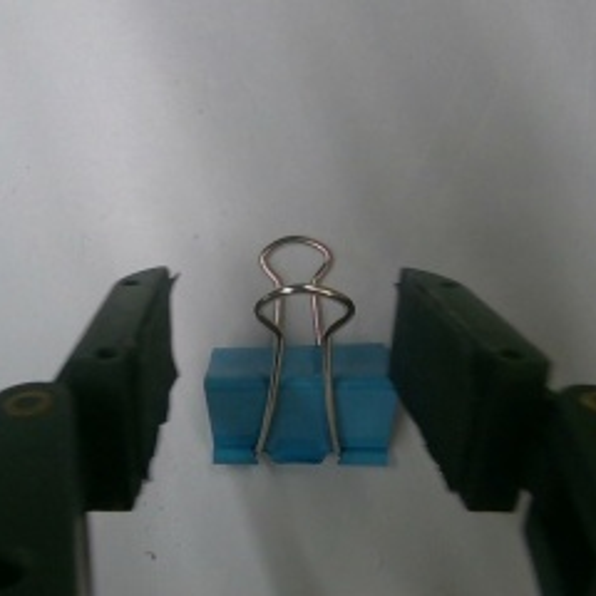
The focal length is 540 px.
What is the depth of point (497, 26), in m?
0.139
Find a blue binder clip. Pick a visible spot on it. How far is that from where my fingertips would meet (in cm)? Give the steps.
Where the fingertips would meet: pixel (282, 339), depth ≈ 11.2 cm
Blue binder clip: pixel (301, 398), depth ≈ 11.9 cm
Forward = object depth − fingertip depth = 11.9 − 11.2 = 0.7 cm
Right of the fingertips ≈ 0.5 cm
Down from the fingertips ≈ 1.4 cm
Distance = √(forward² + right² + down²) = √(0.7² + 0.5² + 1.4²) = 1.6 cm
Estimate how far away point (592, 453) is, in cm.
6.2
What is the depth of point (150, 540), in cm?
13.6
